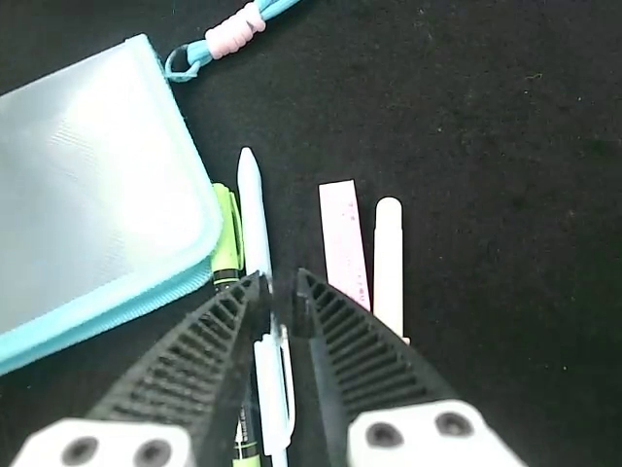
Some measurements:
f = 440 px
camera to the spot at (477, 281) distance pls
19.1 centimeters.

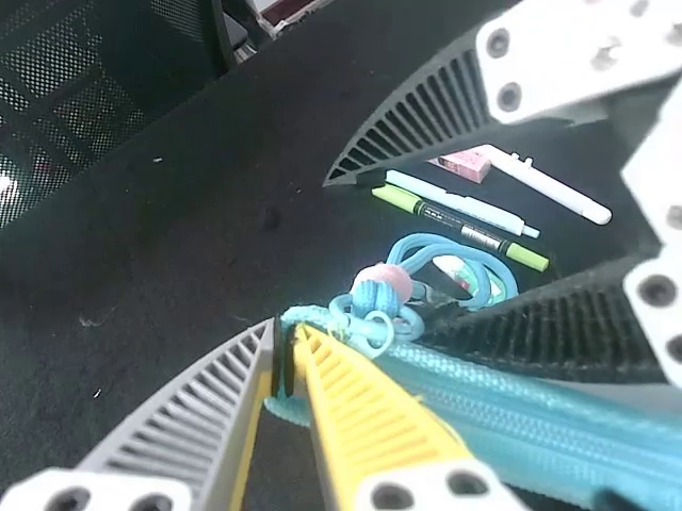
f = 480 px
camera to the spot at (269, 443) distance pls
30.1 centimeters.

